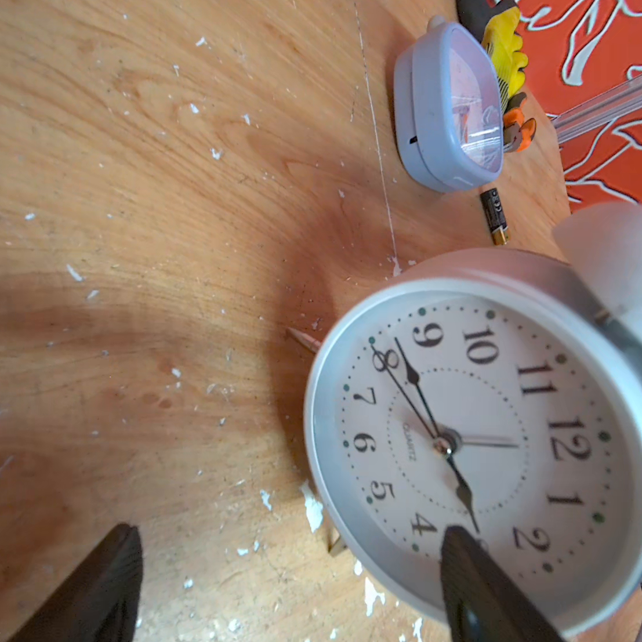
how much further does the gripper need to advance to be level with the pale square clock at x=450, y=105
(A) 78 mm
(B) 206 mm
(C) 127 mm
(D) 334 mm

(B)

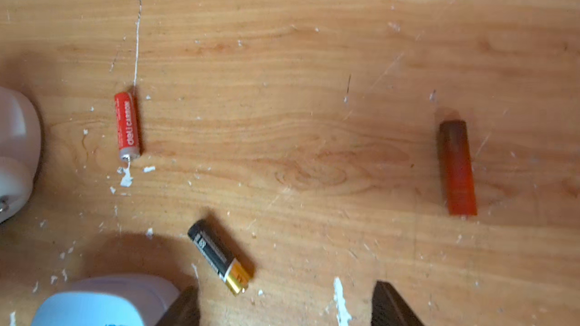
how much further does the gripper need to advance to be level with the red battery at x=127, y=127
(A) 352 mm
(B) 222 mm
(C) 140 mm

(C)

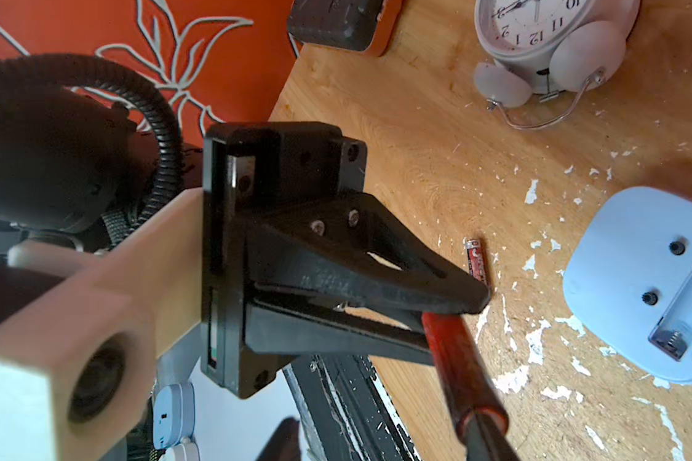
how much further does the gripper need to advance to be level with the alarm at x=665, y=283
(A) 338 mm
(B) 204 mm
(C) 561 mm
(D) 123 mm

(D)

